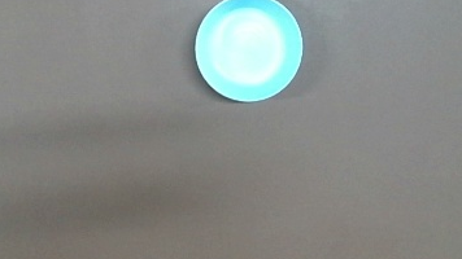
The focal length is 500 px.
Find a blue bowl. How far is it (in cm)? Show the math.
Position in the image: (249, 42)
Endpoints: (195, 47), (301, 47)
Apparent size = 301 − 195 = 106 px
Actual size ≈ 12.2 cm
Distance = focal length × actual size ÷ apparent size = 500 × 12.2 ÷ 106 = 57.5 cm
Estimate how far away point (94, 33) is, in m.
0.604
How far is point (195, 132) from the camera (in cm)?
62.3
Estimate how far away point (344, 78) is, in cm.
60.6
